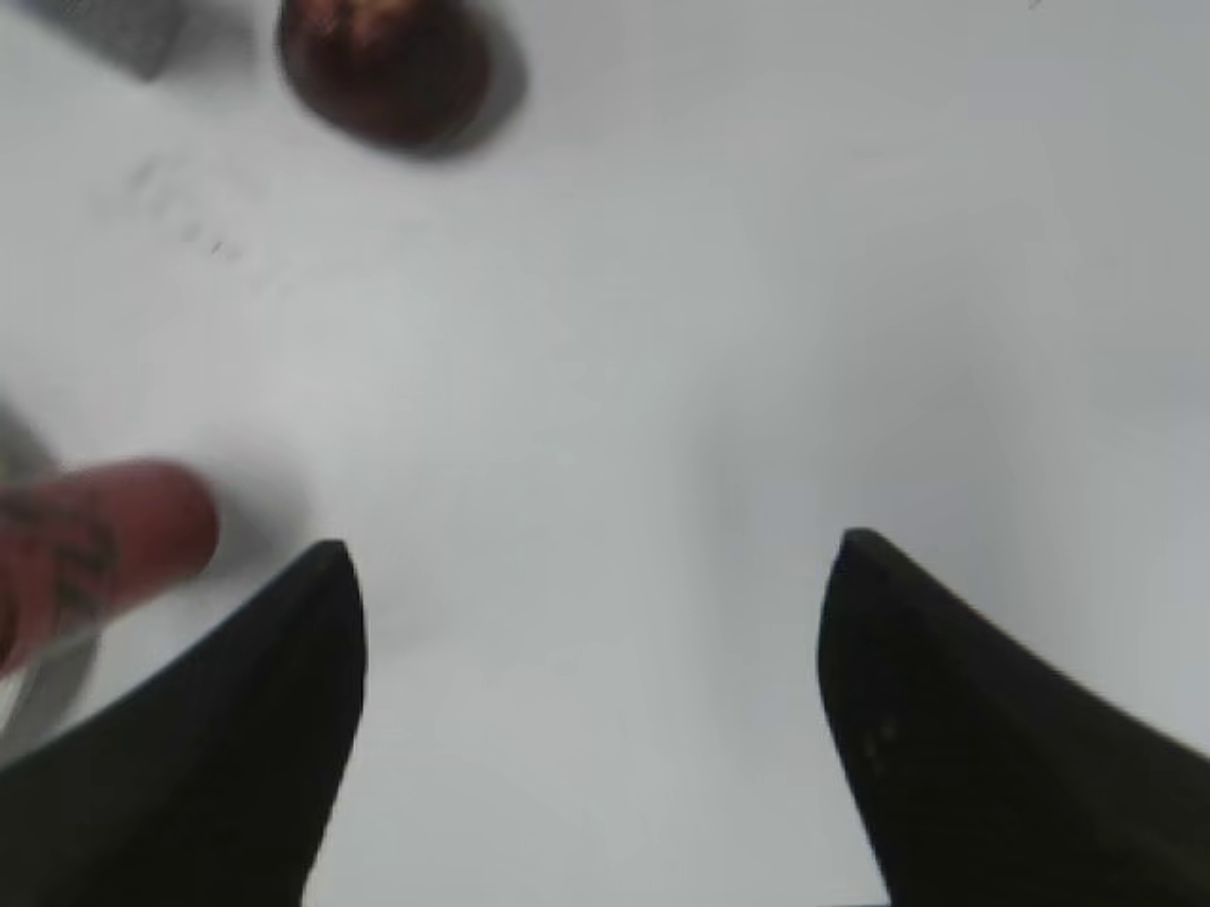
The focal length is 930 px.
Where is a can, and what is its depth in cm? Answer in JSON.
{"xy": [91, 548], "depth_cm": 28.8}
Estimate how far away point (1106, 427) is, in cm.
38.4
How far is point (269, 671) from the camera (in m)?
0.088
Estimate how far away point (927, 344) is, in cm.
37.8
